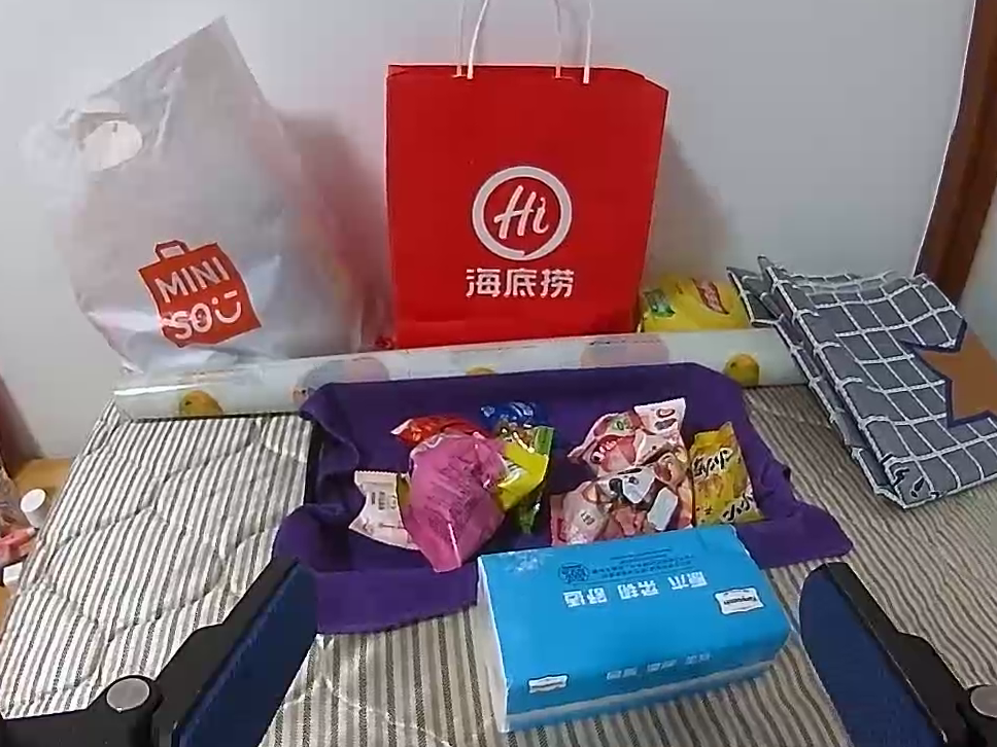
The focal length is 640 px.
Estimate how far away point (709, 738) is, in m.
0.304
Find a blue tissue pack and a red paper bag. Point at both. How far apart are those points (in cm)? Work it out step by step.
Blue tissue pack: pixel (613, 626), depth ≈ 30.1 cm
Red paper bag: pixel (522, 175), depth ≈ 50.4 cm
Difference in the image plane ≈ 30.2 cm
Depth difference = 50.4 - 30.1 = 20.3 cm
Total distance = √(difference in the image plane² + depth difference²) = √(30.2² + 20.3²) = 36.4 cm
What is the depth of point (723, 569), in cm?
33.6
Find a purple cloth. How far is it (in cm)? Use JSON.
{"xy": [373, 583], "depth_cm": 33.9}
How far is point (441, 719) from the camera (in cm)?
30.7
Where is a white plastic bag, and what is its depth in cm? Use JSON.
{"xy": [178, 199], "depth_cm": 39.9}
